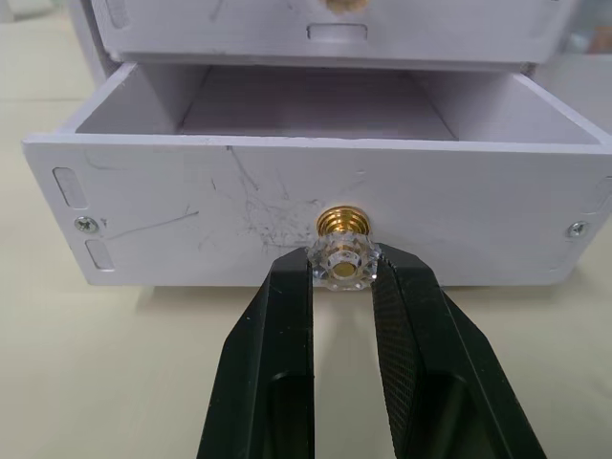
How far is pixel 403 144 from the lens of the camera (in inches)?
3.40

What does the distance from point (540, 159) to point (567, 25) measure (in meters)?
0.067

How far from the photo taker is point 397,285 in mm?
73

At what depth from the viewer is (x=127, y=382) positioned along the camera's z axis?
4.03 inches

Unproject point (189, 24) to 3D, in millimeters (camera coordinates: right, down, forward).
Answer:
(-35, -61, 113)

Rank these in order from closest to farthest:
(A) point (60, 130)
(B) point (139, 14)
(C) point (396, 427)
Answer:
(C) point (396, 427), (A) point (60, 130), (B) point (139, 14)

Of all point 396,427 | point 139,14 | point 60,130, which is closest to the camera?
point 396,427

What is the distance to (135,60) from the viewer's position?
0.121 meters

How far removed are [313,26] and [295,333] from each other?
9.5 cm

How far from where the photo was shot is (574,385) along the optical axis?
10.7cm

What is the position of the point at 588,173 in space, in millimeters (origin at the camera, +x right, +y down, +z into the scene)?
(69, -13, 90)

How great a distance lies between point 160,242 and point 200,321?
0.028m

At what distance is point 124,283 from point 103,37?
7.6 centimetres

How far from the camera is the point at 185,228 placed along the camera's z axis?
9.8 cm

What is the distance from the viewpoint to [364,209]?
0.096 metres

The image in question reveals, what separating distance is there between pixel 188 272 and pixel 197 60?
6.8cm

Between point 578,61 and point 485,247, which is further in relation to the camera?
point 578,61

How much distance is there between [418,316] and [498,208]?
0.158 feet

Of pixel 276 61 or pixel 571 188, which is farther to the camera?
pixel 276 61

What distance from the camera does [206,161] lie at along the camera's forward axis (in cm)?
8.6

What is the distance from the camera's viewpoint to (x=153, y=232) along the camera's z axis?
9.9 centimetres

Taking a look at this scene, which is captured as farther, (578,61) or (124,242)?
(578,61)

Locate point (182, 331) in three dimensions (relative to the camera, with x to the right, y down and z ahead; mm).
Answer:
(-37, 31, 111)
